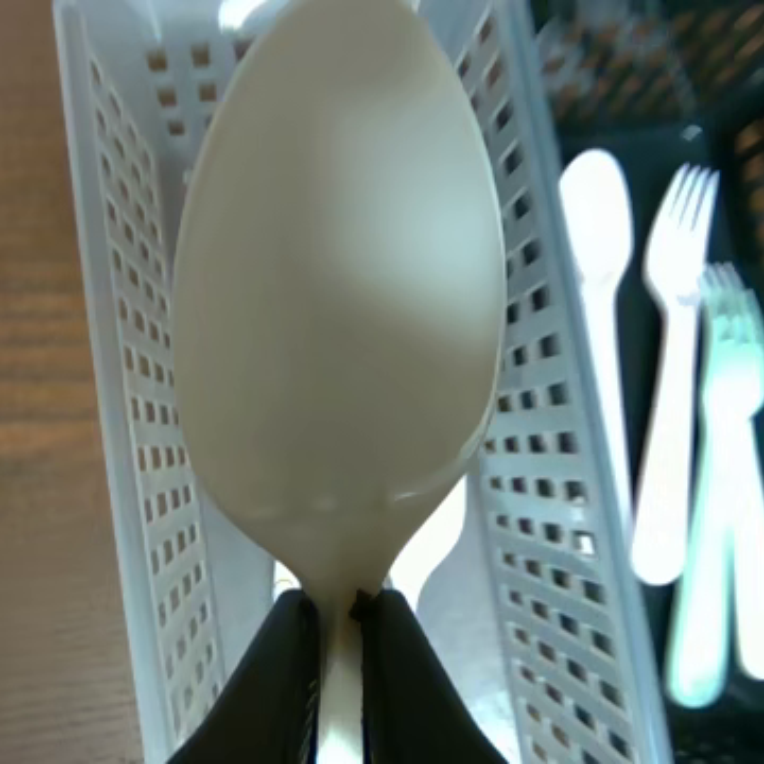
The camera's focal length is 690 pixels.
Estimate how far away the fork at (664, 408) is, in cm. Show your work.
Actual size ≈ 16.3 cm
Edges: (650, 582), (685, 165)
Apparent size = √((685 − 650)² + (582 − 165)²) = 418 px
Depth = focal length × actual size / apparent size = 690 × 16.3 / 418 = 26.9 cm
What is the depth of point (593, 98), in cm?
25.2
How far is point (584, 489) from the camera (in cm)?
18.3
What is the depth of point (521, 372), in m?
0.211
